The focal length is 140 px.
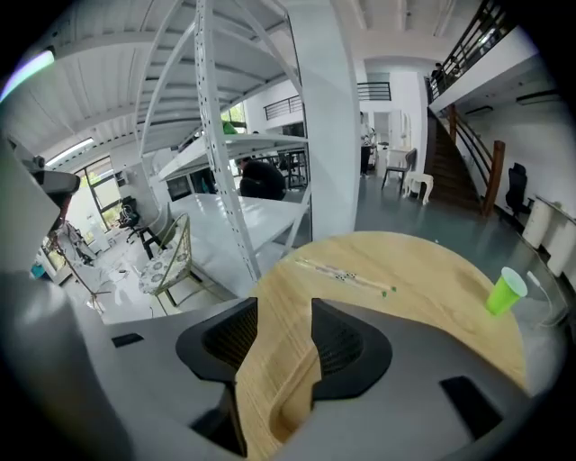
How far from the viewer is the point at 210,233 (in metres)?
0.744

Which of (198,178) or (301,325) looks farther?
(198,178)

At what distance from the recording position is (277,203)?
1015mm

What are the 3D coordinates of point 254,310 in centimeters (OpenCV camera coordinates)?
(-2.5, 6.2, 9.8)

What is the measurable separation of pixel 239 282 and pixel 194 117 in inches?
57.65

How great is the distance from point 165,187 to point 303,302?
5364 millimetres

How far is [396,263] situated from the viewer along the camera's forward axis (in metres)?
0.267

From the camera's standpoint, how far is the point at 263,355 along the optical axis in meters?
0.161

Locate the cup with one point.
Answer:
[506,292]

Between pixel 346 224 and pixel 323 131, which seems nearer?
pixel 323 131

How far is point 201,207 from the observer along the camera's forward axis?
4.168 ft

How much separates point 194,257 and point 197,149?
1433mm

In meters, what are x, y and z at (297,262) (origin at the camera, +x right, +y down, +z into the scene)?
(0.027, 0.073, 0.322)

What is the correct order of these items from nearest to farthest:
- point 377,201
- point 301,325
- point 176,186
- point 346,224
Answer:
point 301,325 < point 346,224 < point 377,201 < point 176,186

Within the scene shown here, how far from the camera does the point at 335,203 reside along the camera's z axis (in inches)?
26.04

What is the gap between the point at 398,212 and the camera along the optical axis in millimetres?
1431

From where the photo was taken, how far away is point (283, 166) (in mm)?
3606

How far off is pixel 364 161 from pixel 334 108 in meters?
3.401
